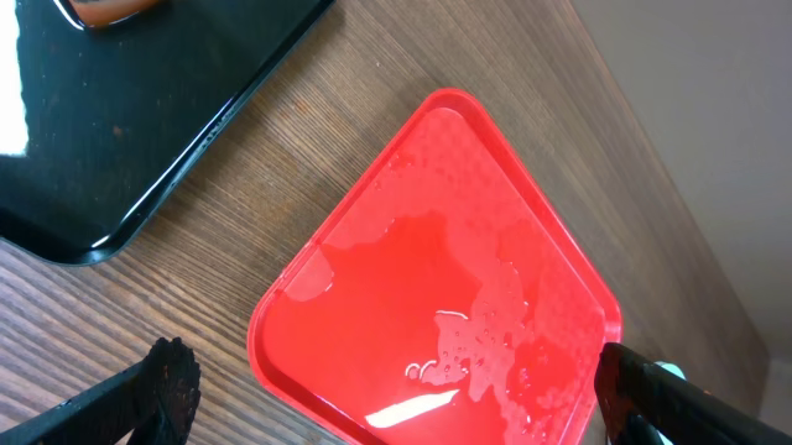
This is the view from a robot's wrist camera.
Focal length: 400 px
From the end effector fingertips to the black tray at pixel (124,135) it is 230 millimetres.
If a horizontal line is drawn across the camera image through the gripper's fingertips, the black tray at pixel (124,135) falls above it.
